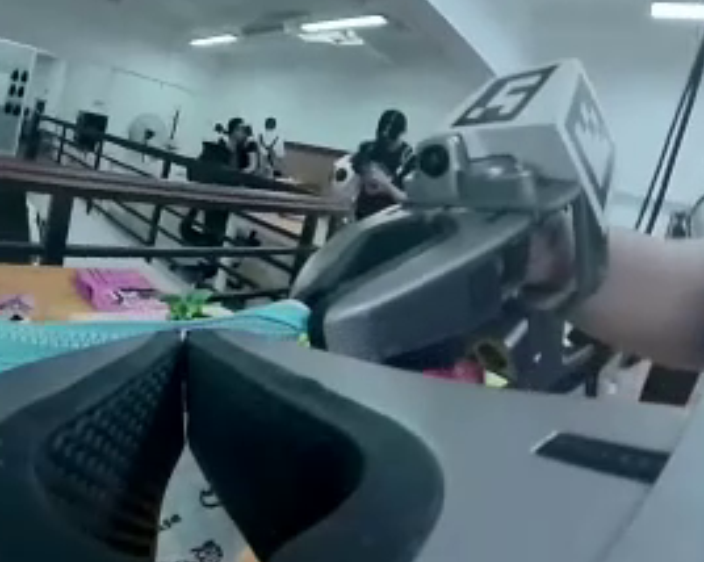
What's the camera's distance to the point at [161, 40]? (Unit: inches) 197.0 in.
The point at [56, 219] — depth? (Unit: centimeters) The point at [56, 219] sits about 83.8 cm away.
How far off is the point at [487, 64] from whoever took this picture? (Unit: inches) It's about 112.9 in away.
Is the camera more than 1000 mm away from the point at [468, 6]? yes
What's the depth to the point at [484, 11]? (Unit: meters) Depth: 2.643 m.
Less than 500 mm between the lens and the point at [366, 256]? yes
